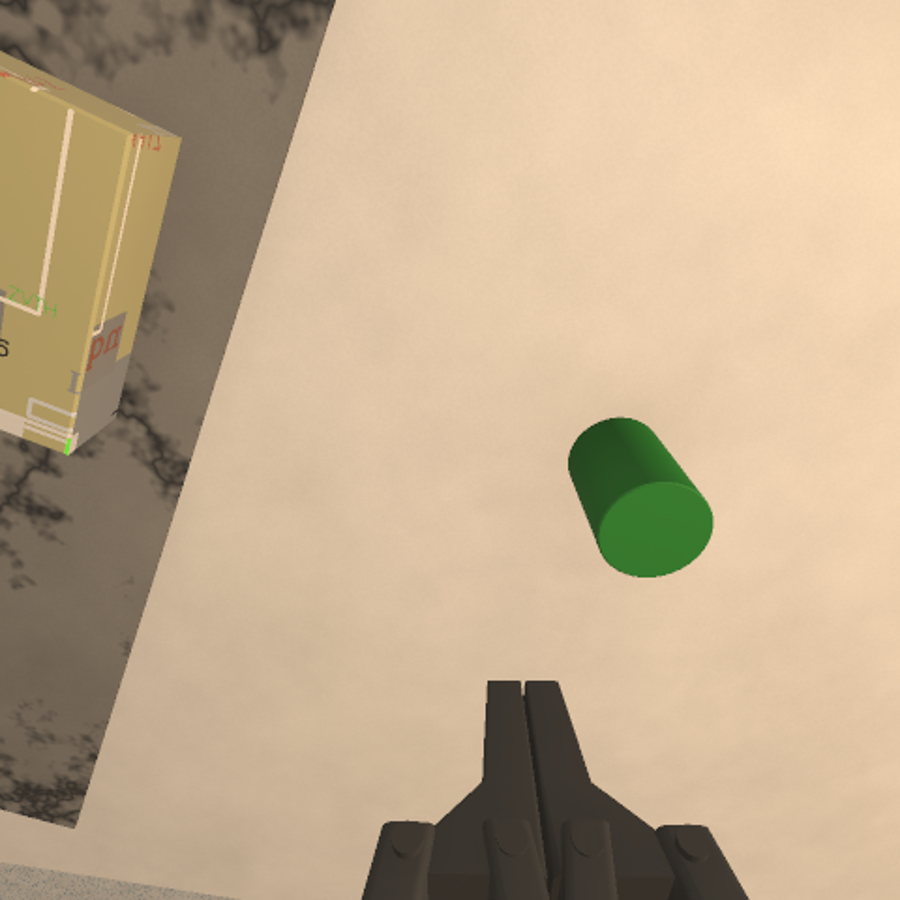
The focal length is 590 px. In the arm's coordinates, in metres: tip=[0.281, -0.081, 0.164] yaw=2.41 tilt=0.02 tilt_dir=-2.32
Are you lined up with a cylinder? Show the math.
Cylinder: at (638, 499)
Spot straight below the gripper: (490, 494)
Offset right in the picture ≈ 0.033 m
Offset up in the picture ≈ 0.023 m
Picture right, in the arm's axes = (cos(yaw), sin(yaw)) = (cos(2.41), sin(2.41)) = (-0.744, 0.668)
Picture up, in the arm's axes = (-sin(yaw), cos(yaw)) = (-0.668, -0.744)
Move = offset right * picture right + offset up * picture up = 0.033 * (-0.744, 0.668) + 0.023 * (-0.668, -0.744) = (-0.040, 0.005) m
Target = tip + move = (0.281, -0.081) + (-0.040, 0.005) = (0.241, -0.076) m
Length of the move = sqrt((-0.040)^2 + 0.005^2) = 0.040 m
Lined up (within 0.02 m)? 0.040 >= 0.02, so no
